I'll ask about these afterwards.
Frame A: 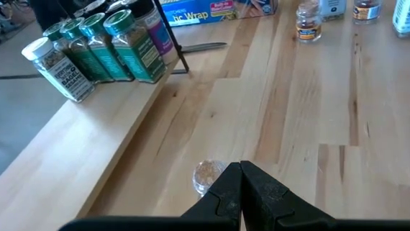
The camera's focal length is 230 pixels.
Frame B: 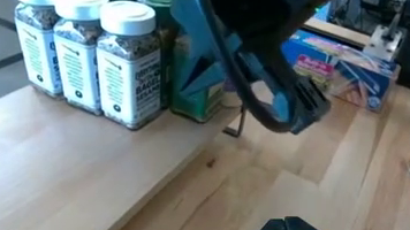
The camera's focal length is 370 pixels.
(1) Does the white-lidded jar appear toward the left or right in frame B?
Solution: left
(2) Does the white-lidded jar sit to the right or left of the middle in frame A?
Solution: left
